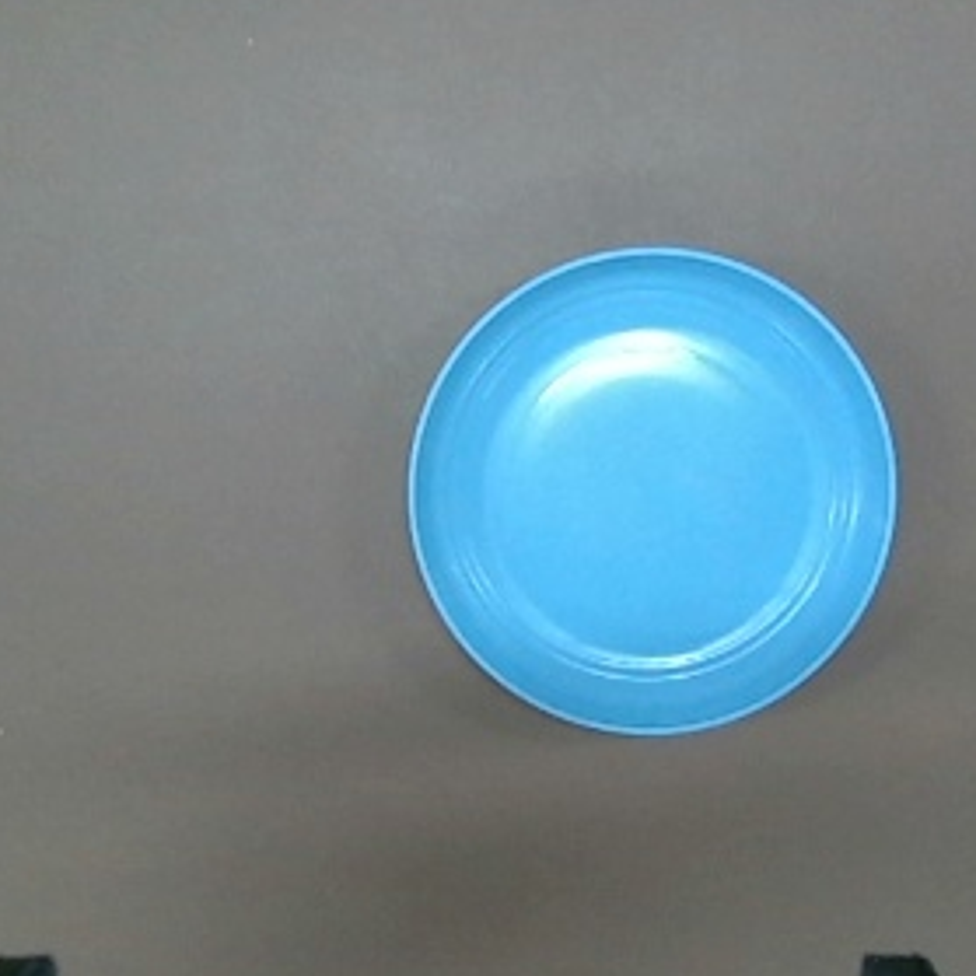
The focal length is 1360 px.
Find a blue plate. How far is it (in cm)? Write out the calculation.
Location: (652, 477)
Edge pixels: (411, 491), (893, 491)
Apparent size = 893 - 411 = 482 px
Actual size ≈ 19.6 cm
Distance from the camera = focal length × actual size / apparent size = 1360 × 19.6 / 482 = 55.3 cm
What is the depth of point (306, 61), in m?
0.558
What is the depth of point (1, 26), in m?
0.555
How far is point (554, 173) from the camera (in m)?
0.564
